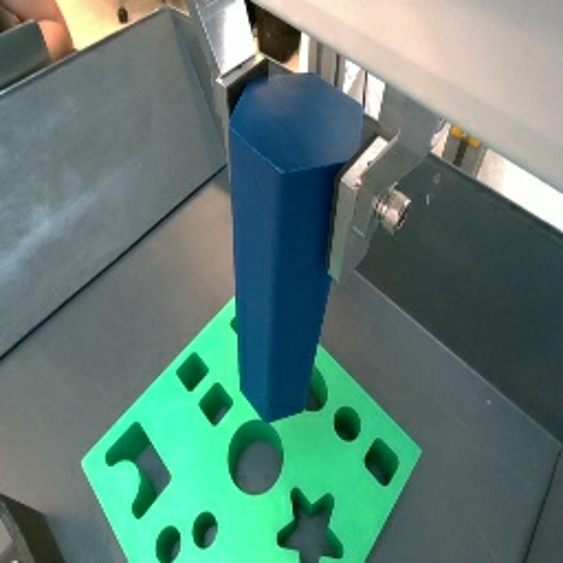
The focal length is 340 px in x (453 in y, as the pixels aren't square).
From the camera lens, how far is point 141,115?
1.716ft

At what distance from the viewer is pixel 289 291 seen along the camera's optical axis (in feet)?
0.498

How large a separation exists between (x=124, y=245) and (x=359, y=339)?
0.351 meters

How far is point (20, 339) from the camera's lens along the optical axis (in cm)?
44.3

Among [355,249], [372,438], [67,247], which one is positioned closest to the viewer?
[355,249]

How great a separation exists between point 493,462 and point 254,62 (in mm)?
389

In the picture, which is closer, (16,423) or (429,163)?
(429,163)

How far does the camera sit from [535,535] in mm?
323

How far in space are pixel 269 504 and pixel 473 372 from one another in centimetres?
27.3

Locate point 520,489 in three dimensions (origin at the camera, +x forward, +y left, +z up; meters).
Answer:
(0.348, -0.251, -0.160)

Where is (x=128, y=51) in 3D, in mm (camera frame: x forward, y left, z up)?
(513, 221, 260)

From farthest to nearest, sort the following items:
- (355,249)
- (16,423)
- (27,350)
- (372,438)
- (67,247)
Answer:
1. (67,247)
2. (27,350)
3. (16,423)
4. (372,438)
5. (355,249)

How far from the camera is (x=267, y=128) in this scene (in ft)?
0.410

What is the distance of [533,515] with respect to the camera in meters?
0.338

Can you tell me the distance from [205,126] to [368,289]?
334 mm

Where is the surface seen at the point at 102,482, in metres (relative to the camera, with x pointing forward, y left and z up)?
(0.315, 0.160, -0.140)

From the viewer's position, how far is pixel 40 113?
45.5 cm

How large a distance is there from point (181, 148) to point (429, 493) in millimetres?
493

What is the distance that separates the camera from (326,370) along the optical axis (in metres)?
0.362

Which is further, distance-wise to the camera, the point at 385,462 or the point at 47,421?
the point at 47,421

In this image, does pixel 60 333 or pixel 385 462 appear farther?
pixel 60 333

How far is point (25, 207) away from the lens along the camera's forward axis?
44.5 centimetres

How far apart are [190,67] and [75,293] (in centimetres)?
32.2
